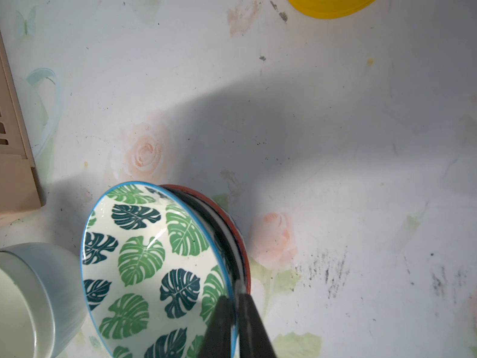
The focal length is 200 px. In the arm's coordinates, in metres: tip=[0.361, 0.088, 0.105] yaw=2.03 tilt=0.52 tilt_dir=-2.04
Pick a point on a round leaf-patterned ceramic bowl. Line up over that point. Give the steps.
Round leaf-patterned ceramic bowl: at (155, 277)
Where the gripper would land: (265, 240)
Offset right in the image ~ -0.079 m
Offset up in the image ~ -0.022 m
Image right, in the arm's axes = (cos(yaw), sin(yaw)) = (cos(2.03), sin(2.03)) = (-0.443, 0.896)
Image up, in the arm's axes = (-sin(yaw), cos(yaw)) = (-0.896, -0.443)
Move = offset right * image right + offset up * image up = -0.079 * (-0.443, 0.896) + (-0.022) * (-0.896, -0.443) = (0.055, -0.061) m
New position = tip + move = (0.361, 0.088) + (0.055, -0.061) = (0.416, 0.027) m
Length of the move = sqrt(0.055**2 + (-0.061)**2) = 0.082 m
Lined up before the move (within 0.02 m)? 0.082 >= 0.02, so no
